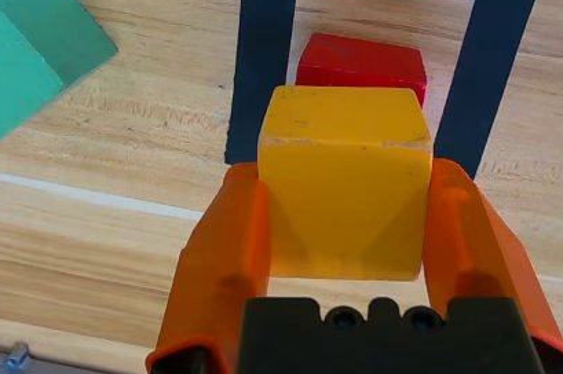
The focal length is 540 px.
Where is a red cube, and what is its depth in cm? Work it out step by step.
Position in the image: (359, 65)
Edges: (302, 56), (425, 79)
Size in pixels = sqrt((425 - 302)**2 + (79 - 56)**2) = 125 px
Actual size ~ 4.0 cm
Depth = focal length * actual size / size in pixels = 540 * 4.0 / 125 = 17.3 cm
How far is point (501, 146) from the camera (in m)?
0.21
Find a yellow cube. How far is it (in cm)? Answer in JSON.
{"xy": [346, 180], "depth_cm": 12.8}
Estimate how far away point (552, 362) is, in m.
0.09
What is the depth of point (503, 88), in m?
0.20
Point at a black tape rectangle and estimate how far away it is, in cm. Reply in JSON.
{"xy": [273, 29], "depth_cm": 20.0}
